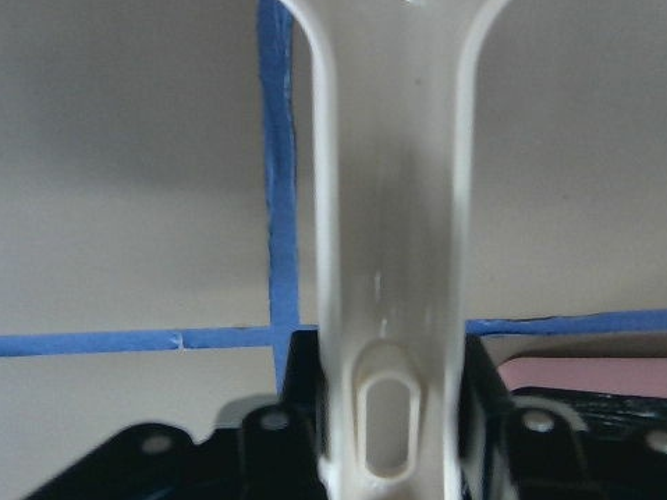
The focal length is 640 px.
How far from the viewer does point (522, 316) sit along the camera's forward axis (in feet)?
0.77

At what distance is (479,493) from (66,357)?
16.6 cm

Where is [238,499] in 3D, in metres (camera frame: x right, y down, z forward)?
(-0.015, 0.039, 0.102)

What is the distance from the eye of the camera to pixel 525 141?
0.20 meters

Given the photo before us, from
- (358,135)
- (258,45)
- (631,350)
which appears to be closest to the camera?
(358,135)

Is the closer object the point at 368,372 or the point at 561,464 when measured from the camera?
the point at 561,464

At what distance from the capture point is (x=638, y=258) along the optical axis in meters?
0.23

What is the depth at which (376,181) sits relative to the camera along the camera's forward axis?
15.0 centimetres

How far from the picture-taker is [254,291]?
0.22m

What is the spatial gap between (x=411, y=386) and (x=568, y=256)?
10.1cm

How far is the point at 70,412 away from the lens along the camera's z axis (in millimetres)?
245

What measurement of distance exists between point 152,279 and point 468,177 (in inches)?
4.57

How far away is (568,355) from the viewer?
24.6cm

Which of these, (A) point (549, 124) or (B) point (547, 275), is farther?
(B) point (547, 275)

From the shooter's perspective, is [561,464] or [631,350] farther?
[631,350]

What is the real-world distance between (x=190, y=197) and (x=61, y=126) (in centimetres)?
4.3

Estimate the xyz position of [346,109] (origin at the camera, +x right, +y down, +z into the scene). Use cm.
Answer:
(0.3, -3.2, 14.7)

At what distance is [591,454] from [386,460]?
6.2 cm

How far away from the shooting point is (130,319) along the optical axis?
0.743ft

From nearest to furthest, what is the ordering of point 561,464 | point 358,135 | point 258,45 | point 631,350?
point 561,464
point 358,135
point 258,45
point 631,350

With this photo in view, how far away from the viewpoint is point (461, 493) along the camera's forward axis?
0.15 metres

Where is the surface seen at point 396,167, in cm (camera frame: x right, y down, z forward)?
(1.5, -1.9, 14.9)

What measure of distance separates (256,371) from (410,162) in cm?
12.1
